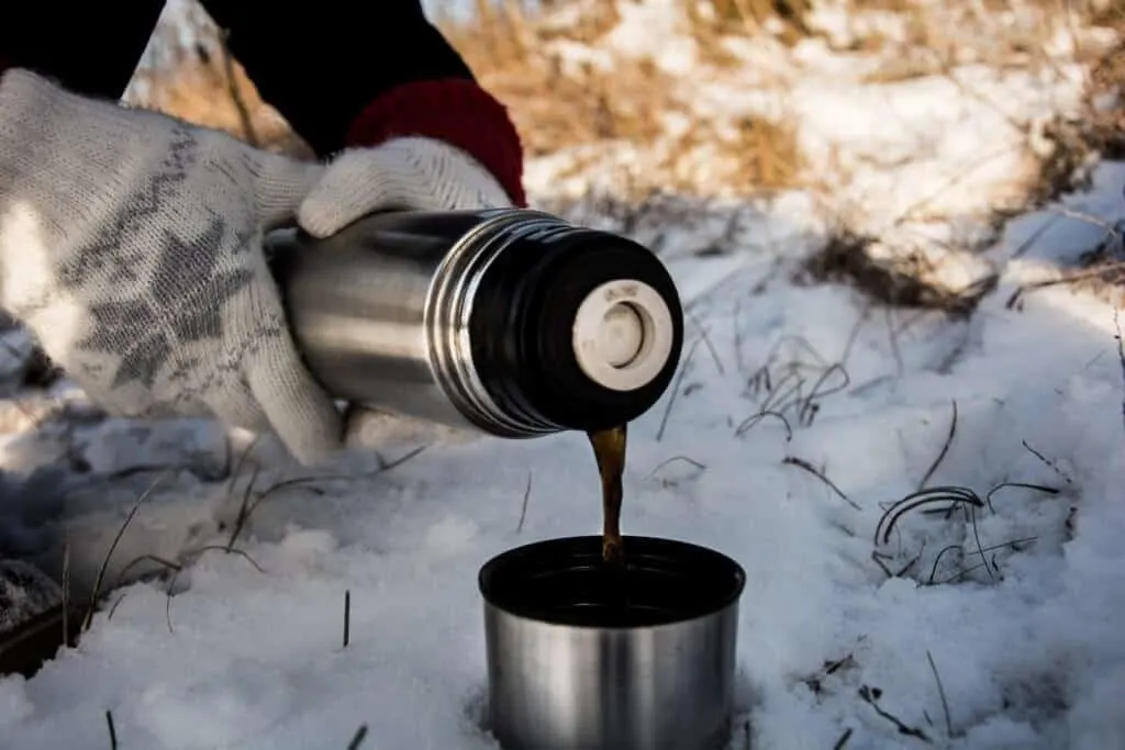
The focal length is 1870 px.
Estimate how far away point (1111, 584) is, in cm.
56.2
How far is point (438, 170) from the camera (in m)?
0.691
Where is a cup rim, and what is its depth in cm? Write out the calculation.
Location: (585, 550)
Edge pixels: (477, 574), (745, 574)
Span in the image = 745 − 477 = 268 px
True span ≈ 7.7 cm
Distance from the camera = focal length × true span / span in the image = 1870 × 7.7 / 268 = 53.7 cm
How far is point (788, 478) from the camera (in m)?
0.695
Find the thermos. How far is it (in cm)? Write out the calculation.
Location: (482, 320)
Edge pixels: (283, 292), (682, 343)
Span in the image = √((682 − 283)² + (343 − 292)²) = 402 px
True span ≈ 11.7 cm
Distance from the camera = focal length × true span / span in the image = 1870 × 11.7 / 402 = 54.4 cm
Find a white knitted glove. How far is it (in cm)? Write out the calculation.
Location: (399, 183)
Edge pixels: (301, 203), (488, 172)
Span in the image = √((488 − 301)² + (203 − 172)²) = 190 px
True span ≈ 6.8 cm
Distance from the camera = focal length × true span / span in the image = 1870 × 6.8 / 190 = 66.9 cm
